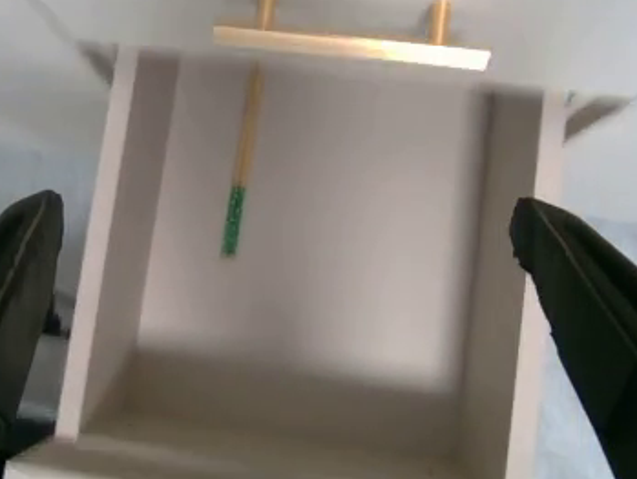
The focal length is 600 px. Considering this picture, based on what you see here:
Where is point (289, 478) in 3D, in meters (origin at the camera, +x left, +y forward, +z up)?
(0.023, 0.466, -0.184)

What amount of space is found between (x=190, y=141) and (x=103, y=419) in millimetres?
266

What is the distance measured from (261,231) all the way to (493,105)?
0.24 meters

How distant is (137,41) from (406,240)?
0.31m

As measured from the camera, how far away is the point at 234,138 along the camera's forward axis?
0.58m

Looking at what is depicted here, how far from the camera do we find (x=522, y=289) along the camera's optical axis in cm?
43.8

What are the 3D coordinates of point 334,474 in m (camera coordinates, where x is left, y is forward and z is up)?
(-0.012, 0.494, -0.190)

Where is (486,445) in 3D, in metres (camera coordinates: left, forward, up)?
(-0.128, 0.482, -0.158)

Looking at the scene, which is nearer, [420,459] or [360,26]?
[360,26]

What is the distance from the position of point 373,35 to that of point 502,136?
0.752 ft

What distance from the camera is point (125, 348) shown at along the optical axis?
534 millimetres

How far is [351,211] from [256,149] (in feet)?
0.36

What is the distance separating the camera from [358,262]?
57.2 cm

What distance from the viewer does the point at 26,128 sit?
0.64m

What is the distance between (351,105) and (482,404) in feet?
0.95

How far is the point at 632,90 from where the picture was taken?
0.39 m

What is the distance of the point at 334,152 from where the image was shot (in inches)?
22.65

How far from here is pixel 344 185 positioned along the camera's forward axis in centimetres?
57.4

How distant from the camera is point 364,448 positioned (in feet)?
1.88

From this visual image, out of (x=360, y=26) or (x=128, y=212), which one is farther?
(x=128, y=212)
